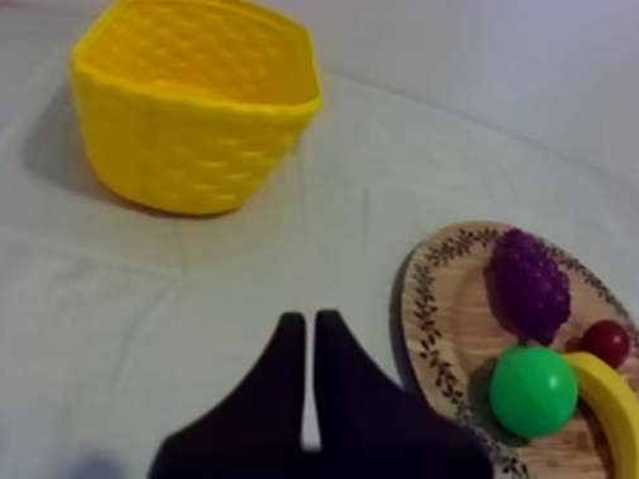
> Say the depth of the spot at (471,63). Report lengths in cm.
64.0
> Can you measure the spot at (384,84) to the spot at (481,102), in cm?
15.0
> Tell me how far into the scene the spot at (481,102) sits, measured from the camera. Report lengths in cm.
68.2
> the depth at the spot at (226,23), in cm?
46.3
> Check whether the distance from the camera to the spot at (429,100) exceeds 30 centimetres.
Yes.
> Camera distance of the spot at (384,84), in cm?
66.4
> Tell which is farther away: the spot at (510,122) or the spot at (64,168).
spot at (510,122)
